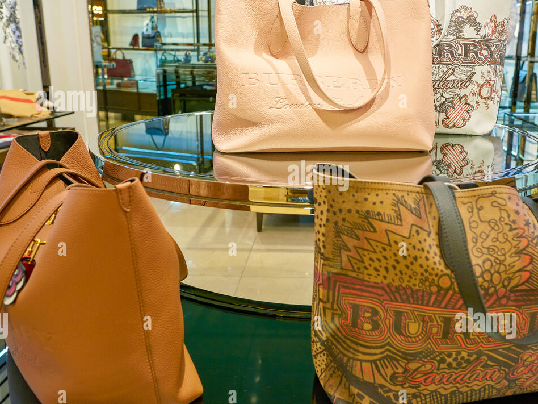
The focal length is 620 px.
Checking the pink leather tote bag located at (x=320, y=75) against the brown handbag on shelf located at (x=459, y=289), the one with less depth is the brown handbag on shelf.
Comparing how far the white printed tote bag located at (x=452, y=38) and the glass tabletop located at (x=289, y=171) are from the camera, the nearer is the glass tabletop.
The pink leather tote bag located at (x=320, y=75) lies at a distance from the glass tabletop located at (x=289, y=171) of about 0.199 meters.
